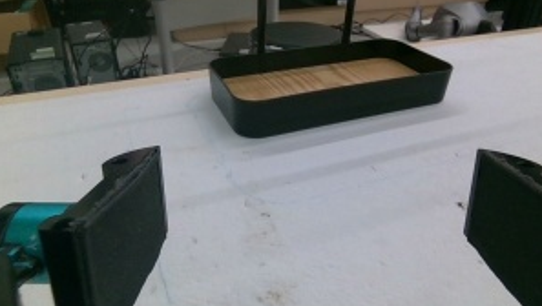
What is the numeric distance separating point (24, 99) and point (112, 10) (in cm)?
241.8

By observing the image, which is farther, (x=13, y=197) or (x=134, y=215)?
(x=13, y=197)

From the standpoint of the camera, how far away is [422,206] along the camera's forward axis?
0.232m

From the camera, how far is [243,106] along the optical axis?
0.933 feet

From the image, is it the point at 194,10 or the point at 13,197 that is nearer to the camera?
the point at 13,197

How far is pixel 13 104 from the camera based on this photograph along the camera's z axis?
1.122ft

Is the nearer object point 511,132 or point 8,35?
point 511,132

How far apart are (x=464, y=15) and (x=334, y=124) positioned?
2.166 meters

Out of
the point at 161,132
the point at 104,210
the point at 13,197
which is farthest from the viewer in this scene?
the point at 161,132

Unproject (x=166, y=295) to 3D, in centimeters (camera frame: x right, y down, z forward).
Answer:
(-4.7, 6.5, 18.0)

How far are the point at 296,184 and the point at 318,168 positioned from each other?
24 millimetres

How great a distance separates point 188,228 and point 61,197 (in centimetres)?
8.5

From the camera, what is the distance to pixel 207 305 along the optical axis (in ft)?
0.575

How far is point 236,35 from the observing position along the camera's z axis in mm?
2242

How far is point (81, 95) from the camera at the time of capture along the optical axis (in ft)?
1.179

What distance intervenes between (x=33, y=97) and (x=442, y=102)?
36.7 cm

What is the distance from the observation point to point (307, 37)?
121.9 cm

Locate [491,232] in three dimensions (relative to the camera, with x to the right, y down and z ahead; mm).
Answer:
(50, 18, 88)

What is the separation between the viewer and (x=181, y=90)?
1.214 feet

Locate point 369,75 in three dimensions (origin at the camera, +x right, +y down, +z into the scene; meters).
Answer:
(0.094, -0.074, 0.375)

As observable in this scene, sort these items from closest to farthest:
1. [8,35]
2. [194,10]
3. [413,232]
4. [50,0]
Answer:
[413,232], [194,10], [8,35], [50,0]

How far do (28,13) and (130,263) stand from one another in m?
2.359

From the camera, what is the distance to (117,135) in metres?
0.300
